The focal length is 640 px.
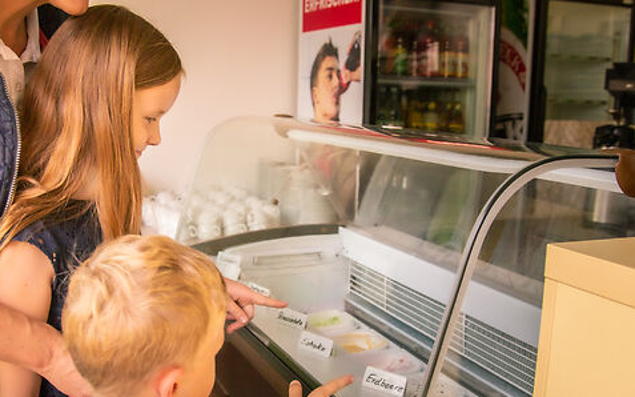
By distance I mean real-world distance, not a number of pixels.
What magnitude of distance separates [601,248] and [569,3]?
183 inches

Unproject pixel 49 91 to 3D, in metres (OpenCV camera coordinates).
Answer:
(-0.52, -0.21, 1.24)

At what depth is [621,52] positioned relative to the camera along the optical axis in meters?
5.38

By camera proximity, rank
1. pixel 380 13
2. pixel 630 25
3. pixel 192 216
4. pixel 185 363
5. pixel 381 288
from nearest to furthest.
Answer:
1. pixel 185 363
2. pixel 381 288
3. pixel 192 216
4. pixel 380 13
5. pixel 630 25

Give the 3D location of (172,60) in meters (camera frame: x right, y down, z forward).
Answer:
(-0.30, -0.28, 1.33)

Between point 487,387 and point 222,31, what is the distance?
11.2 feet

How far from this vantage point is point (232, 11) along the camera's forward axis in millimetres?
4307

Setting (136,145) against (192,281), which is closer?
(192,281)

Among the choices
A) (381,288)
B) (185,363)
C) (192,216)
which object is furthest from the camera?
(192,216)

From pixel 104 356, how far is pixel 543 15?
15.2ft

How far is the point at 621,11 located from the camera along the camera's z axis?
527 centimetres

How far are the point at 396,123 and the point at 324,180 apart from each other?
7.64 feet

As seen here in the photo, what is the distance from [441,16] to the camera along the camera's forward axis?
4630 millimetres

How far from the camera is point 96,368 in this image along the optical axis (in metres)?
0.92

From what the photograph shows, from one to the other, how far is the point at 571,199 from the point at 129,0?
3178mm

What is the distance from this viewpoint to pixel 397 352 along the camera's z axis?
158cm

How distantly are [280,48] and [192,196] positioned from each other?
2424mm

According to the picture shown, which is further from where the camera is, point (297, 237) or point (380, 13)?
point (380, 13)

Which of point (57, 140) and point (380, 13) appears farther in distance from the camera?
point (380, 13)

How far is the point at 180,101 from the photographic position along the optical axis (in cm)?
416

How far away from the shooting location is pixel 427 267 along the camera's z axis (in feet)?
5.39

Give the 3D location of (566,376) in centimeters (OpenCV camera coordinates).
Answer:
(39, 28, 103)

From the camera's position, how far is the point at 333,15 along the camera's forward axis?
4.24 metres
